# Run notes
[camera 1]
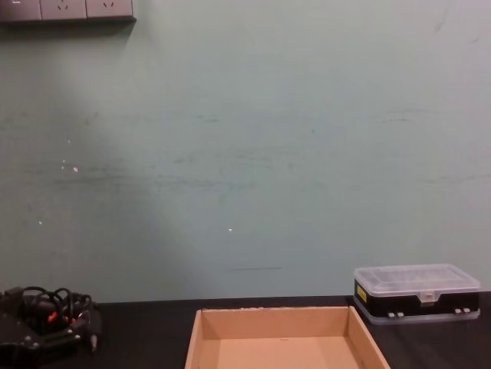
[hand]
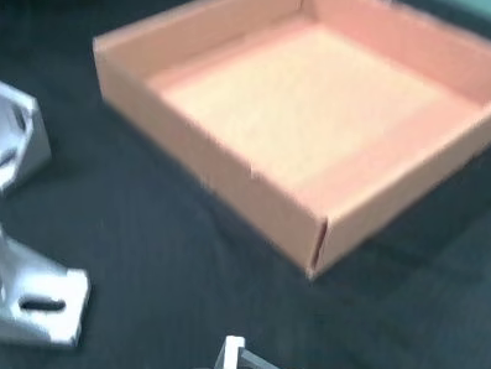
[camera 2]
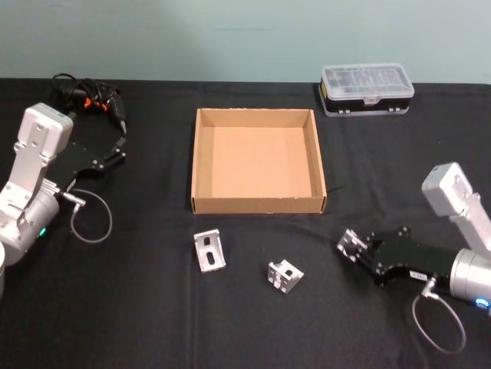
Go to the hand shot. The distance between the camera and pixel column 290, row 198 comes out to 22.6 cm.
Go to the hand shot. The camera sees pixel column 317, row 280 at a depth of 24.1 cm.
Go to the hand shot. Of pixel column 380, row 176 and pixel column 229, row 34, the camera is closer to pixel column 380, row 176.
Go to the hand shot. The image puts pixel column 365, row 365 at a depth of 21.2 cm.
